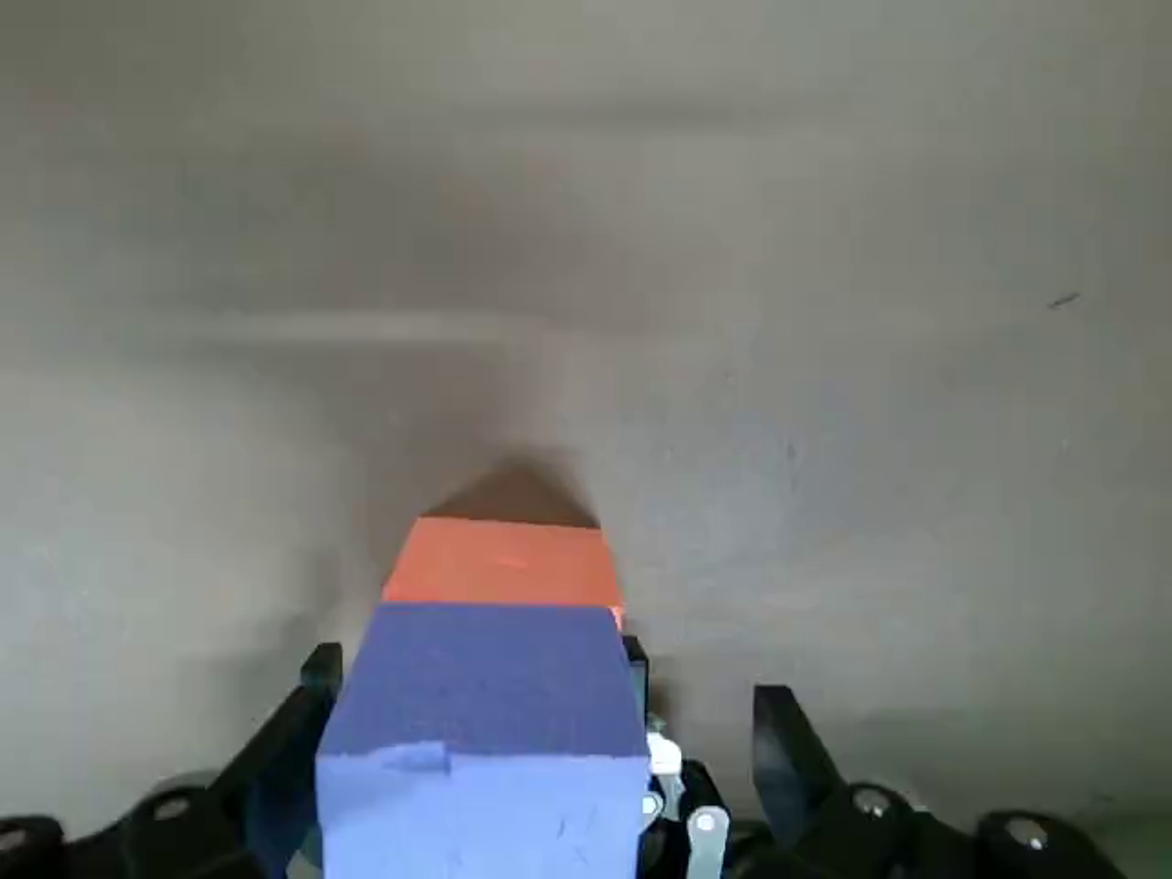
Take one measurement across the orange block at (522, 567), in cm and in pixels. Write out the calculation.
Real size ≈ 6.0 cm
Edge pixels: (402, 554), (616, 578)
Size in pixels = √((616 − 402)² + (578 − 554)²) = 215 px
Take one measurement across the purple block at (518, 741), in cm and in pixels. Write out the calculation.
Real size ≈ 5.2 cm
Edge pixels: (323, 741), (645, 741)
Size in pixels = 645 − 323 = 322 px
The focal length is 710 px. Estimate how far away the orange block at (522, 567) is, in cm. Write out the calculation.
Depth = focal length × real size / size in pixels = 710 × 6.0 / 215 = 19.8 cm
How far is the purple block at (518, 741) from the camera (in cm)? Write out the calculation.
Depth = focal length × real size / size in pixels = 710 × 5.2 / 322 = 11.5 cm
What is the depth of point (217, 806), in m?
0.104
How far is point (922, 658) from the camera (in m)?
0.268
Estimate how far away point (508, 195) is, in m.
0.217
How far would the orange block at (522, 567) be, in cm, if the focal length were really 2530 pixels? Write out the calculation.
Depth = focal length × real size / size in pixels = 2530 × 6.0 / 215 = 70.6 cm
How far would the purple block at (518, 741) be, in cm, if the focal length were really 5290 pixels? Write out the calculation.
Depth = focal length × real size / size in pixels = 5290 × 5.2 / 322 = 85.4 cm
